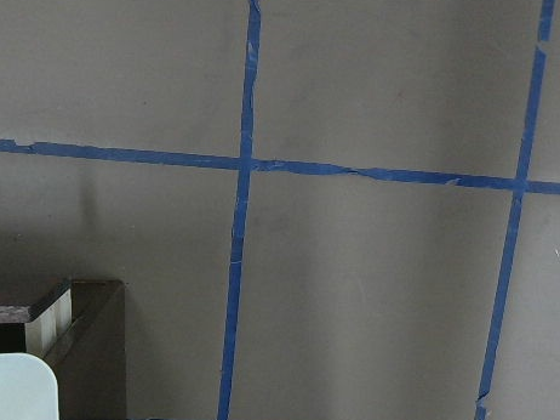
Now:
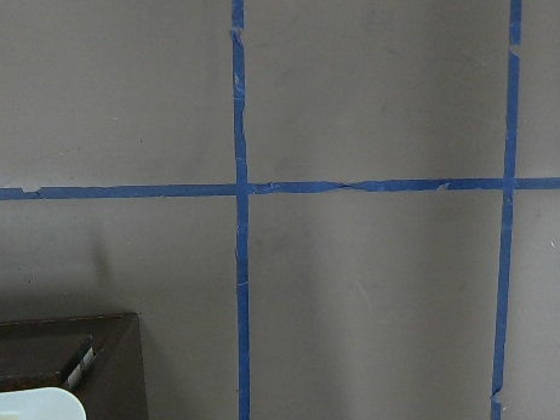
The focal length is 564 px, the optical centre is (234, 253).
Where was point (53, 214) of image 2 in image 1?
[45, 171]
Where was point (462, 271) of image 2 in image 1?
[462, 270]
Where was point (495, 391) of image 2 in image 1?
[481, 395]
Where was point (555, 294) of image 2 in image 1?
[554, 303]
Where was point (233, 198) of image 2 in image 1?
[235, 172]
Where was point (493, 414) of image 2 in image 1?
[477, 418]
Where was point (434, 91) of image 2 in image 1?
[454, 81]
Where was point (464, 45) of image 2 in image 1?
[491, 35]
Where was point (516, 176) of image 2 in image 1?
[528, 178]
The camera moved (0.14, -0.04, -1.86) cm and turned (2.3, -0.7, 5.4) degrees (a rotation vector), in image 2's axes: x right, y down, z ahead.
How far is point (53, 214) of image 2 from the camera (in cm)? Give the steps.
Same point in image 1: (45, 171)
Lens distortion: small
Without the rotation = (45, 171) rotated by (-2.3, 0.7, -5.4) degrees = (48, 212)
Shift in x = 48 - 53 = -5 px, too small to triangulate
Estimated depth ≈ 49.2 cm
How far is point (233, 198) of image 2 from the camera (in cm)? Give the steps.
Same point in image 1: (235, 172)
Lens distortion: small
Without the rotation = (235, 172) rotated by (-2.3, 0.7, -5.4) degrees = (235, 195)
Shift in y = 195 - 198 = -3 px, too small to triangulate
Estimated depth ≈ 49.5 cm
